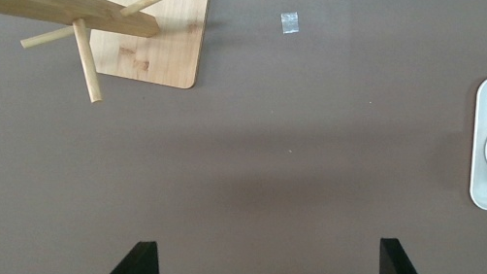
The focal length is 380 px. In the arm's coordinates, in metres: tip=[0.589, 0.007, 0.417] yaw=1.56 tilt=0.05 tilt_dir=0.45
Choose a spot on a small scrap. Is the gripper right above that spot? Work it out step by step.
Small scrap: at (290, 22)
Going straight down, the gripper lands at: (282, 110)
Offset right in the image ~ 0.015 m
Offset up in the image ~ 0.132 m
Image right, in the arm's axes = (cos(yaw), sin(yaw)) = (cos(1.56), sin(1.56)) = (0.011, 1.000)
Image up, in the arm's axes = (-sin(yaw), cos(yaw)) = (-1.000, 0.011)
Move = offset right * image right + offset up * image up = 0.015 * (0.011, 1.000) + 0.132 * (-1.000, 0.011) = (-0.132, 0.016) m
Goal = tip + move = (0.589, 0.007) + (-0.132, 0.016) = (0.457, 0.023) m
Distance to move = sqrt((-0.132)**2 + 0.016**2) = 0.133 m
Lined up (within 0.02 m)? 0.133 >= 0.02, so no
